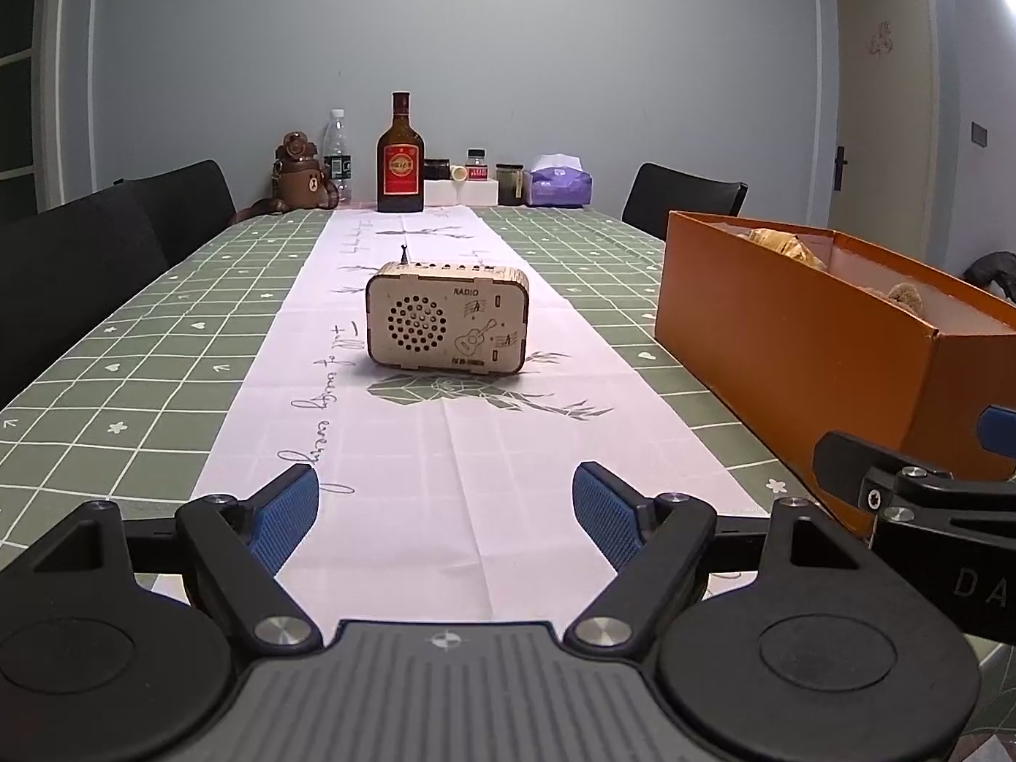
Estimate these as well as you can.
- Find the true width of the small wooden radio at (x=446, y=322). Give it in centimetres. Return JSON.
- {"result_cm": 7.6}
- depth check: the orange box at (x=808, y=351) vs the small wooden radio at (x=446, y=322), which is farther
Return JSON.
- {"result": "small wooden radio"}
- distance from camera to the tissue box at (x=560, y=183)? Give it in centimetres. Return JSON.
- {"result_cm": 119.7}
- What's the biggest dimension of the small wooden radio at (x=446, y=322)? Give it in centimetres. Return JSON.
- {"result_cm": 11.5}
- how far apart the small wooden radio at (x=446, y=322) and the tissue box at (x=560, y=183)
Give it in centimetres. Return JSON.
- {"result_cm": 92.5}
